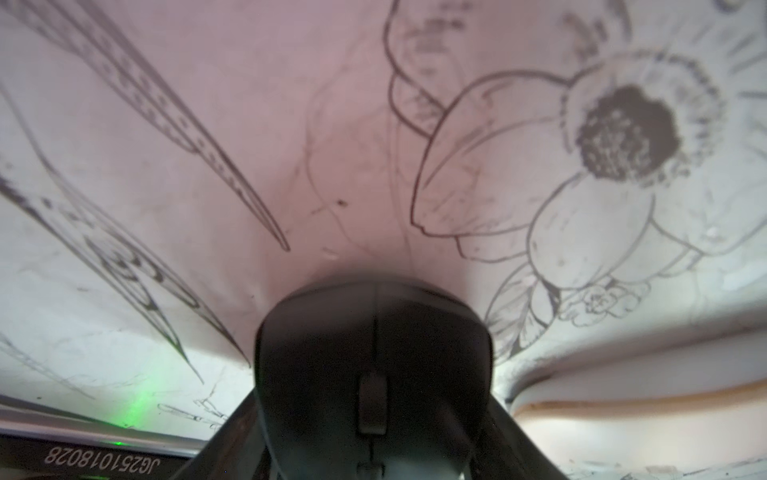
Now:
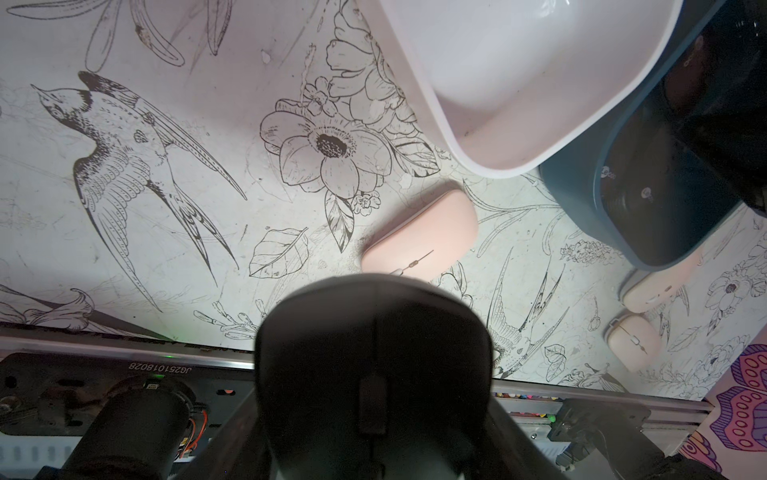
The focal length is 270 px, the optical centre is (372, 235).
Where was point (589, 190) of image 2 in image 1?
out of view
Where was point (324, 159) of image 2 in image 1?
[574, 178]
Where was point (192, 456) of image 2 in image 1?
on the gripper
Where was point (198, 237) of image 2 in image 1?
[151, 306]
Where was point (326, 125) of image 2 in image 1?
[674, 46]
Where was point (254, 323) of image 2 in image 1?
hidden
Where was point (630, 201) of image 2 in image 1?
out of view
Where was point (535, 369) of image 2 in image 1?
out of view
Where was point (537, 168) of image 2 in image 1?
out of view
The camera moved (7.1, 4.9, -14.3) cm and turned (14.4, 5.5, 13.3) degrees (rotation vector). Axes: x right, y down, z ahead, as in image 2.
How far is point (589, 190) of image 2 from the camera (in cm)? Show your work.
In image 1: out of view, so can't triangulate
Estimated depth ≈ 19.2 cm
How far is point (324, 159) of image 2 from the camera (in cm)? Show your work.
In image 1: (574, 178)
Lens distortion: small
With the camera's turn undone = (574, 178) rotated by (-14.4, -5.5, -13.3) degrees = (521, 210)
Shift in x = 521 - 324 = 197 px
Pixels from centre = 521 - 372 = 149 px
Depth = (focal length * move right - pixels from centre * move ahead) / shift = (270 * 7.1 - 149 * (-14.3)) / 197 = (1917 - (-2130.7)) / 197 = 4047.7 / 197 = 20.5 cm
